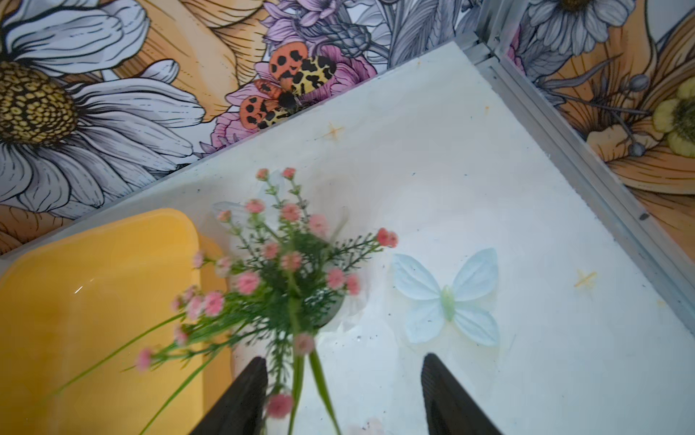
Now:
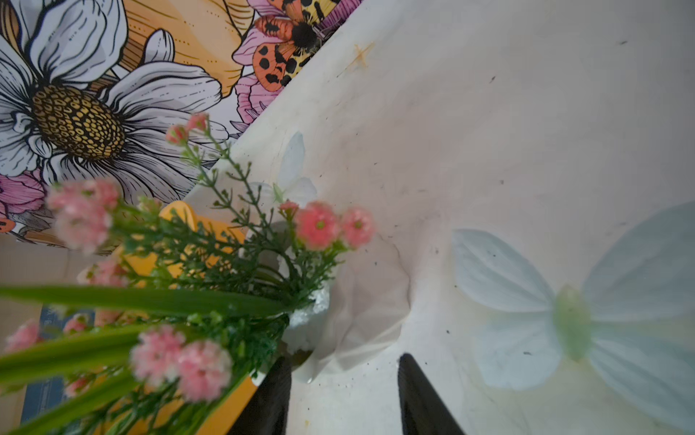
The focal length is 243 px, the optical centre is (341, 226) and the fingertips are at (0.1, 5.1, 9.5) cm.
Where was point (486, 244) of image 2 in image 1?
[410, 263]
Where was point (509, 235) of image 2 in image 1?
[421, 258]
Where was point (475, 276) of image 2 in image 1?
[404, 281]
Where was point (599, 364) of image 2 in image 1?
[458, 322]
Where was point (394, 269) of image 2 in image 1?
[360, 277]
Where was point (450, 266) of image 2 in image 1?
[391, 275]
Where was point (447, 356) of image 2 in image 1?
[389, 329]
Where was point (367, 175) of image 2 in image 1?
[338, 214]
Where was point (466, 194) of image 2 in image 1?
[400, 234]
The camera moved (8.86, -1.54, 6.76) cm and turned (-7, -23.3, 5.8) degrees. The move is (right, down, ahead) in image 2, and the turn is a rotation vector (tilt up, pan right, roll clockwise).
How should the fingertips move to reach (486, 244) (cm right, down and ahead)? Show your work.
Same point in image 1: (410, 263)
Lens distortion: small
Corrected for the turn = (410, 263) rotated by (7, 23.3, -5.8) degrees = (540, 223)
Disparity in x = 540 - 486 = 54 px
Pixels from centre = 540 - 341 = 199 px
Depth = (focal length * move right - pixels from centre * move ahead) / disparity = (243 * 8.86 - 199 * 6.76) / 54 = (2152.98 - 1345.24) / 54 = 807.74 / 54 = 15.0 cm
Right of the camera = (x - centre x) * depth / focal length = (486 - 341) * 15.0 / 243 = 9.0 cm
Down from the camera = (y - centre y) * depth / focal length = (244 - 226) * 15.0 / 243 = 1.1 cm
Offset = (right, down, depth) - fingertips = (9.0, 1.1, 15.0) - (0.1, 5.1, 9.5) = (8.9, -4.0, 5.5) cm
Between the fingers? no
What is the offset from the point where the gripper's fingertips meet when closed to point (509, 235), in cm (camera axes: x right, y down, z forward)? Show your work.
Same point in image 1: (421, 258)
Lens distortion: small
Corrected for the turn = (421, 258) rotated by (7, 23.3, -5.8) degrees = (557, 216)
Disparity in x = 557 - 509 = 48 px
Pixels from centre = 557 - 341 = 216 px
Depth = (focal length * move right - pixels from centre * move ahead) / disparity = (243 * 8.86 - 216 * 6.76) / 48 = (2152.98 - 1460.16) / 48 = 692.82 / 48 = 14.4 cm
Right of the camera = (x - centre x) * depth / focal length = (509 - 341) * 14.4 / 243 = 10.0 cm
Down from the camera = (y - centre y) * depth / focal length = (235 - 226) * 14.4 / 243 = 0.5 cm
Offset = (right, down, depth) - fingertips = (10.0, 0.5, 14.4) - (0.1, 5.1, 9.5) = (9.9, -4.6, 4.9) cm
Between the fingers? no
